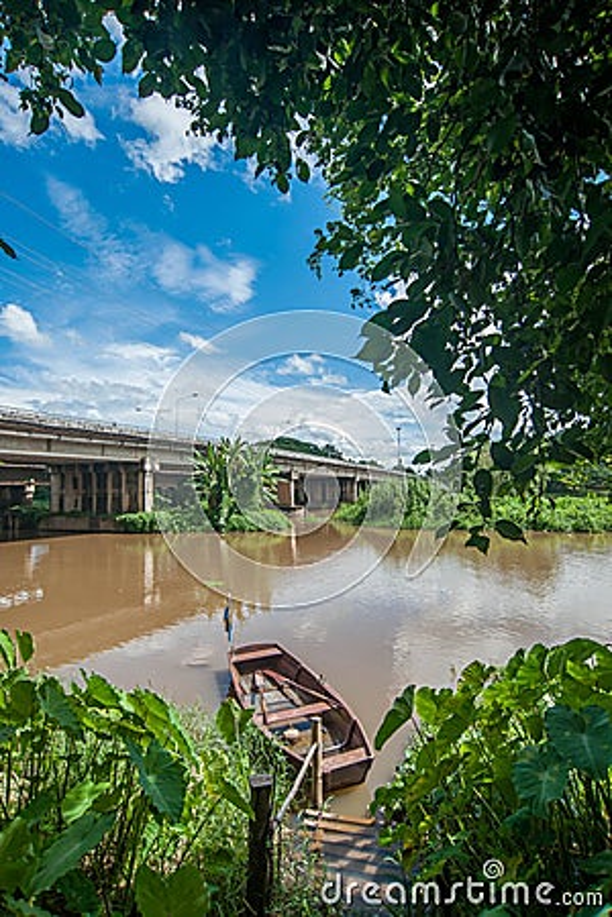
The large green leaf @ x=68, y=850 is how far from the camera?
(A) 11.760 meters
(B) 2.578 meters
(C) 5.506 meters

(B)

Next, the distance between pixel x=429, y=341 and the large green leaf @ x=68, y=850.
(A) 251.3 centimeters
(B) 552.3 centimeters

(A)

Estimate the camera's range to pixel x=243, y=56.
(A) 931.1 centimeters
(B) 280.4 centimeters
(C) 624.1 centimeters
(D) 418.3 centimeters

(B)

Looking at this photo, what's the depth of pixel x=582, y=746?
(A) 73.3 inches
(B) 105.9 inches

(B)

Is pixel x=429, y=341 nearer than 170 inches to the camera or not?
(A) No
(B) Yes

(B)

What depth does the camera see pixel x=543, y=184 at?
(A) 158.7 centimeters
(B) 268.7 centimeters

(B)

